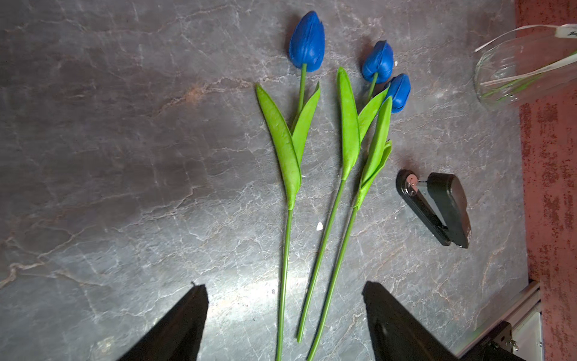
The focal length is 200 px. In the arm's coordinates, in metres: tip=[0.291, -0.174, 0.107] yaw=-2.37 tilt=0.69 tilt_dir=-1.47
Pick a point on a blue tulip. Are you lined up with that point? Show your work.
Blue tulip: at (307, 40)
Going straight down, the gripper lands at: (237, 244)
Gap right in the image ≈ 0.053 m
Gap up in the image ≈ 0.172 m
Image right, in the arm's axes = (cos(yaw), sin(yaw)) = (cos(-2.37), sin(-2.37)) = (-0.717, -0.697)
Image up, in the arm's axes = (-sin(yaw), cos(yaw)) = (0.697, -0.717)
Move = gap right · image right + gap up · image up = 0.053 · (-0.717, -0.697) + 0.172 · (0.697, -0.717) = (0.082, -0.160) m
New position = tip + move = (0.291, -0.174) + (0.082, -0.160) = (0.373, -0.334) m
Distance to move = √(0.082² + (-0.160)²) = 0.180 m
Lined up (within 0.02 m)? 0.180 ≥ 0.02, so no
